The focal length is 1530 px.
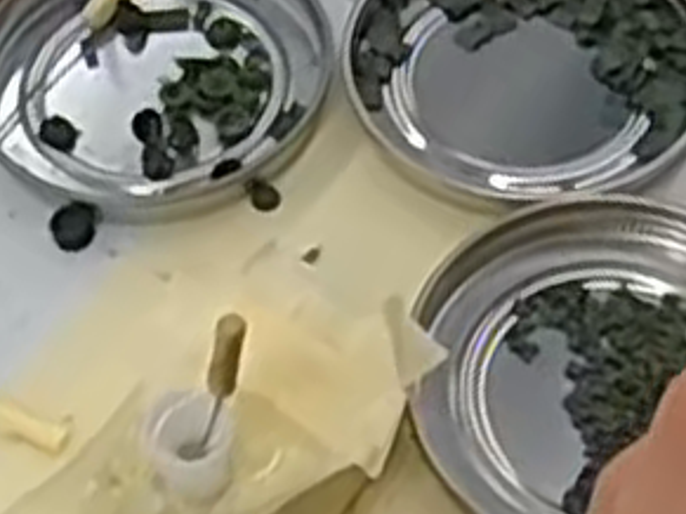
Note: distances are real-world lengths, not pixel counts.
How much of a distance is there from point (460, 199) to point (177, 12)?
0.277 ft

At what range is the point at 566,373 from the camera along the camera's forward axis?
29.9 centimetres

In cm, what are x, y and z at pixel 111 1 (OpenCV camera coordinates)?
(-5.4, -6.0, 35.2)

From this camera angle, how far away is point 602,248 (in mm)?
310

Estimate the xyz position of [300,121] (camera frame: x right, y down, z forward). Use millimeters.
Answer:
(-9, -30, 337)

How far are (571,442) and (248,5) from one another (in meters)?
0.133

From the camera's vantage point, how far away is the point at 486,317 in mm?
307

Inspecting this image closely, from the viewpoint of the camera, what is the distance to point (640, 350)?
0.299 meters

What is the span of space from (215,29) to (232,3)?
0.034 feet

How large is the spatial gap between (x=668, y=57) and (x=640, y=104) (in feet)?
0.047

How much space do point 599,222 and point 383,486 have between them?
0.234ft

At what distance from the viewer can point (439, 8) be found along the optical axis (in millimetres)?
356

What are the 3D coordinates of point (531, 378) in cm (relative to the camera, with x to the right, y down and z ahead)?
(3.7, 2.4, 29.9)

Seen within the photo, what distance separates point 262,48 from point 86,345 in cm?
8.5

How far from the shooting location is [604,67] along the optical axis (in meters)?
0.342

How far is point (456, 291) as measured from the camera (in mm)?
309

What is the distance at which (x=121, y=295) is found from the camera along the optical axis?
1.021 feet

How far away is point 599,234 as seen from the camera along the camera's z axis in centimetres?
31.0
